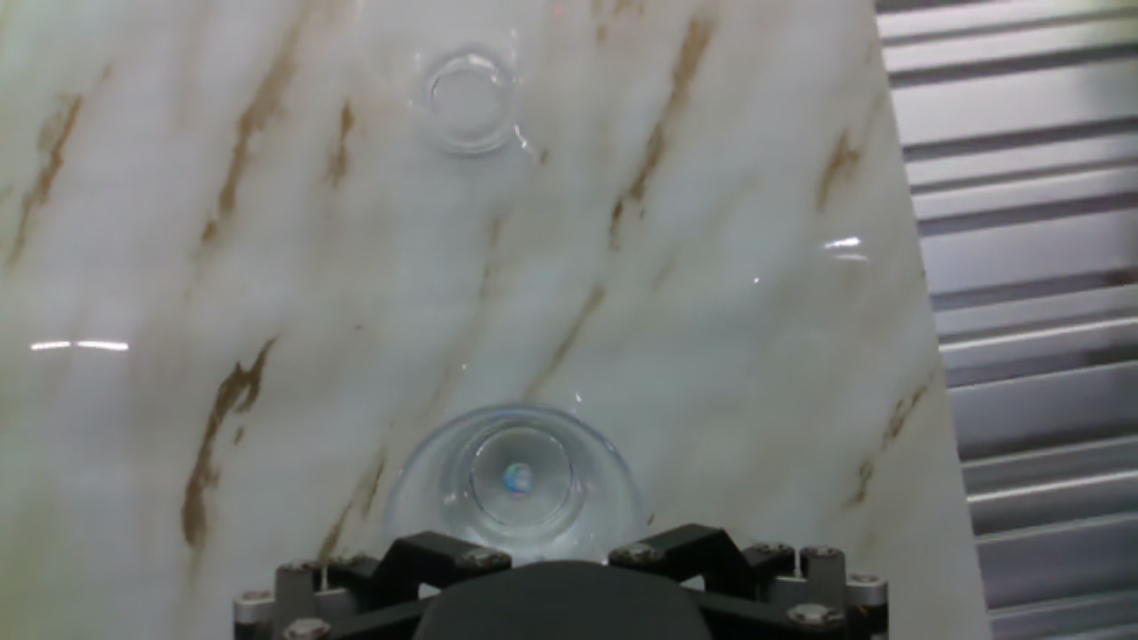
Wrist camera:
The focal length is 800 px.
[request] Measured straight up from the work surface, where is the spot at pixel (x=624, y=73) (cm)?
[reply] 0.0 cm
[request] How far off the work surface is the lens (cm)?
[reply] 41.1 cm
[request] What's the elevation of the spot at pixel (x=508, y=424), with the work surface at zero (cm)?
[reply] 1.8 cm
